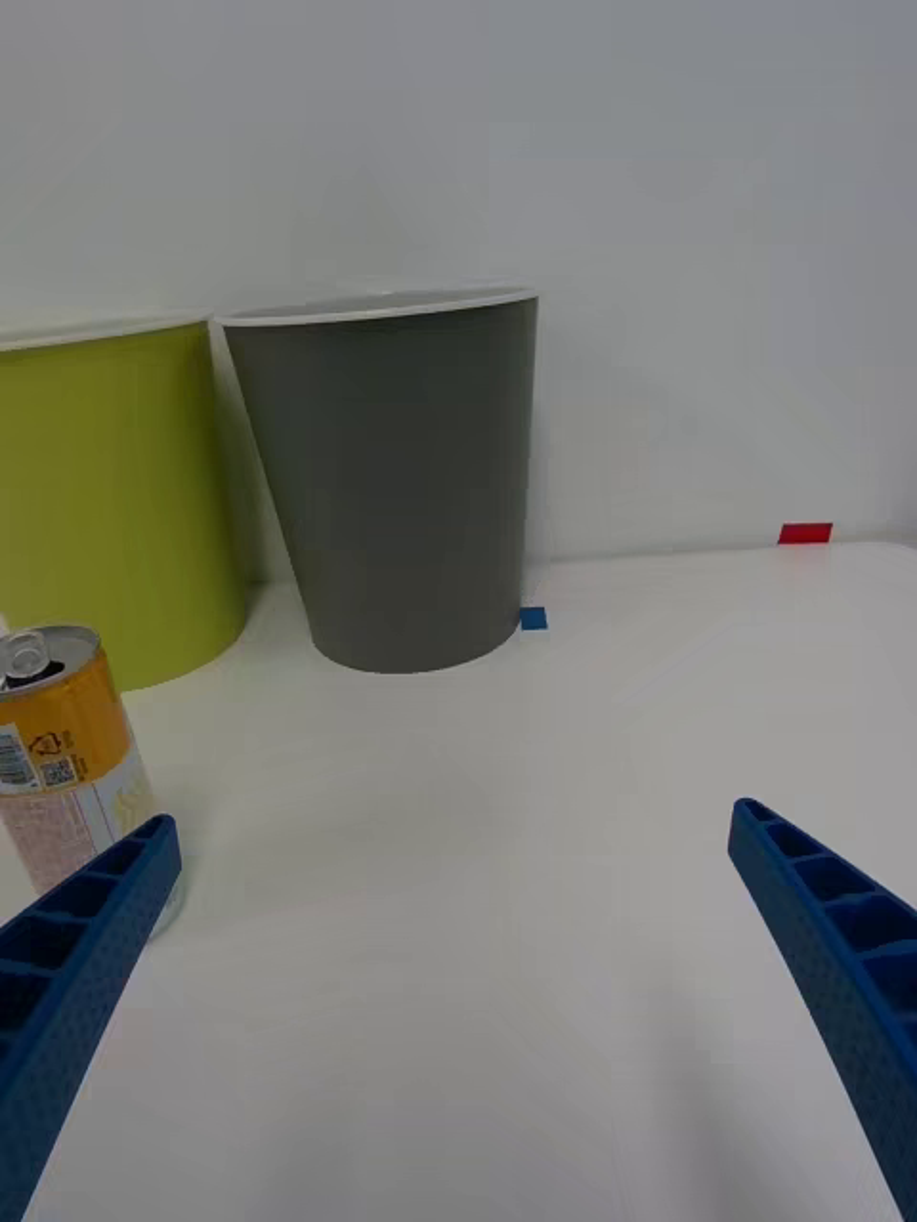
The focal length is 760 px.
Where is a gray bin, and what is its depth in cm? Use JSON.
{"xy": [396, 468], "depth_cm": 43.1}
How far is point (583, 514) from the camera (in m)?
0.646
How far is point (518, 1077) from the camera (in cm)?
25.2
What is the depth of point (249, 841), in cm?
36.8
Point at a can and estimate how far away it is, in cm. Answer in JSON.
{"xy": [71, 770], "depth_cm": 27.2}
